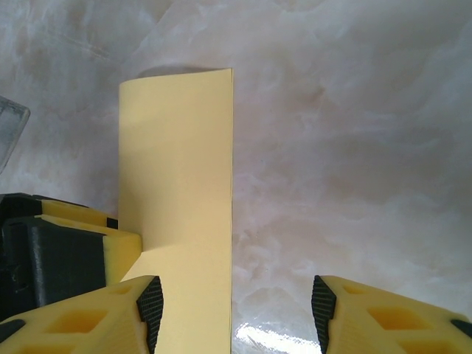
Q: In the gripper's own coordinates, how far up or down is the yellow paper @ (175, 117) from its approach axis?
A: 24 millimeters up
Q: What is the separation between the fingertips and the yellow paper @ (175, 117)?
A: About 142 millimeters
